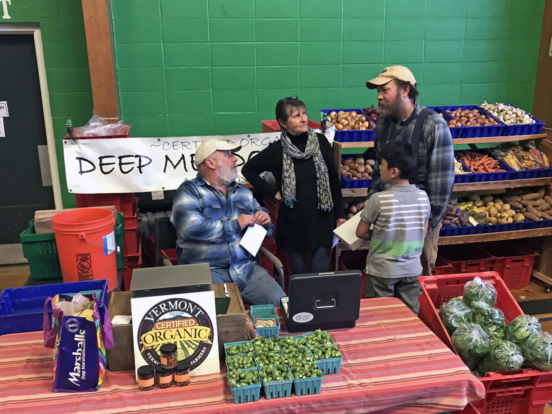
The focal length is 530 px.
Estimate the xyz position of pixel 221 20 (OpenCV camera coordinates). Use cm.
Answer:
(-54, -188, 537)

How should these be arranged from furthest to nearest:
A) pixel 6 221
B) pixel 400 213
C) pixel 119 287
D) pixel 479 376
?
1. pixel 6 221
2. pixel 119 287
3. pixel 400 213
4. pixel 479 376

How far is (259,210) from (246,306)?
672 mm

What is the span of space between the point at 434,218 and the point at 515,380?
4.26ft

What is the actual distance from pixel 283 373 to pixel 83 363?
793mm

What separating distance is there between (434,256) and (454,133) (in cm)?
140

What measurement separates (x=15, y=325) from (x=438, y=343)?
2.10 m

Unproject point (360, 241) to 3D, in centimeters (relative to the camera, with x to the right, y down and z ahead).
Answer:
(54, 22, 336)

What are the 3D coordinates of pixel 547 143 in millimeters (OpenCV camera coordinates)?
(2675, -622, 5208)

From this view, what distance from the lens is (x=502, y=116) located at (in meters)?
5.10

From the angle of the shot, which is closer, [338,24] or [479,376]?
[479,376]

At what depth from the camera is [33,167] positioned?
5.59 m

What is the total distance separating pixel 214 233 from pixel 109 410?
159 cm

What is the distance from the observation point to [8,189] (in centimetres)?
561

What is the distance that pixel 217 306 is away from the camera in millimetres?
2304

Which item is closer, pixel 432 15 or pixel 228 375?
pixel 228 375

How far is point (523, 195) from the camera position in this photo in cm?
528

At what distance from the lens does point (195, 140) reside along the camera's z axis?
14.8ft

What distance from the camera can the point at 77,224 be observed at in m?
3.15

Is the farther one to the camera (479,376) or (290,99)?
(290,99)

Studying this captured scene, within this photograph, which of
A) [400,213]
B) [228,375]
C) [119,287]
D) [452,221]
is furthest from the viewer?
[452,221]

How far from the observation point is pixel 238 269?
140 inches

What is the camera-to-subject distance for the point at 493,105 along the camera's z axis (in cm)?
527
